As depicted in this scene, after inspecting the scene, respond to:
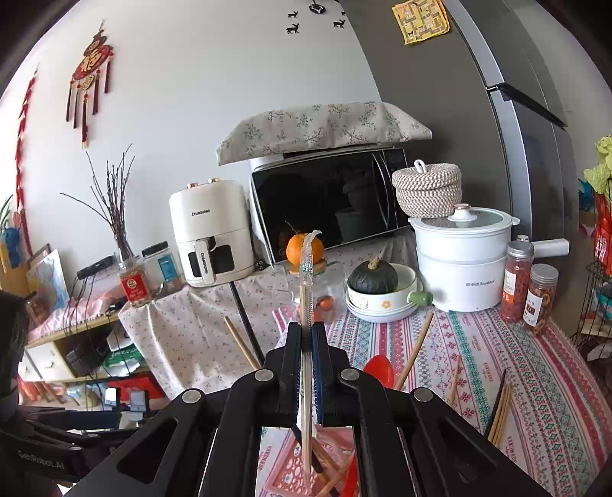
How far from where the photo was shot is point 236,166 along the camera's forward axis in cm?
79.8

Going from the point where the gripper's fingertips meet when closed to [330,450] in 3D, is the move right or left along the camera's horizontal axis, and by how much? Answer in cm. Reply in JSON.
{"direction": "right", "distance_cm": 1.9}

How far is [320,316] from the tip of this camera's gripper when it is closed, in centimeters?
39.3

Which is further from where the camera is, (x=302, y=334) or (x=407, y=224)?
(x=407, y=224)

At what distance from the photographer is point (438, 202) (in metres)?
0.416

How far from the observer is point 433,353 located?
33.5 centimetres

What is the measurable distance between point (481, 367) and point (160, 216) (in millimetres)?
1041

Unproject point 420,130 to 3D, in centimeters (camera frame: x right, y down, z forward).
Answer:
(31.6, -38.9, 52.4)

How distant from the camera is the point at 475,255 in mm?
334

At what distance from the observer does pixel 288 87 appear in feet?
2.445

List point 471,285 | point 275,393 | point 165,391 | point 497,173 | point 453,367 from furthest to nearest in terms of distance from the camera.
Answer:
1. point 165,391
2. point 497,173
3. point 471,285
4. point 453,367
5. point 275,393

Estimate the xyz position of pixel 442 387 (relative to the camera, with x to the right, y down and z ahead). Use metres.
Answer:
(0.193, 0.169, 0.267)

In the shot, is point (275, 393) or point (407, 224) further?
point (407, 224)

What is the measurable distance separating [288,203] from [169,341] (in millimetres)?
532

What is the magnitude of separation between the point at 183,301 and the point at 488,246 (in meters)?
0.742

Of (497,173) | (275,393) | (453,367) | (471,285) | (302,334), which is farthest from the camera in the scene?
(497,173)

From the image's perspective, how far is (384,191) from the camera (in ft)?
2.032

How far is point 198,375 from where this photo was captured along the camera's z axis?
1.951 ft

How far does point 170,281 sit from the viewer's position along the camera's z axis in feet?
2.041

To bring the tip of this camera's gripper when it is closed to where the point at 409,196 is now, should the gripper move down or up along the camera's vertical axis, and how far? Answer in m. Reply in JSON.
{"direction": "up", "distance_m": 0.190}

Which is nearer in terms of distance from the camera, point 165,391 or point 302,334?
point 302,334

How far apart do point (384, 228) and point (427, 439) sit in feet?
2.154

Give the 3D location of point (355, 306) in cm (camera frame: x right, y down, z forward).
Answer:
(9.8, 7.6, 47.2)

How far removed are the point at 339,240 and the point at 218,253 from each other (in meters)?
0.330

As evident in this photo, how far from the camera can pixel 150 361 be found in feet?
1.980

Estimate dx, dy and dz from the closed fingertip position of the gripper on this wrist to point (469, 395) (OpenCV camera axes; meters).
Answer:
(0.222, 0.138, 0.103)

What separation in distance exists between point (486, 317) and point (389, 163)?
47.2 centimetres
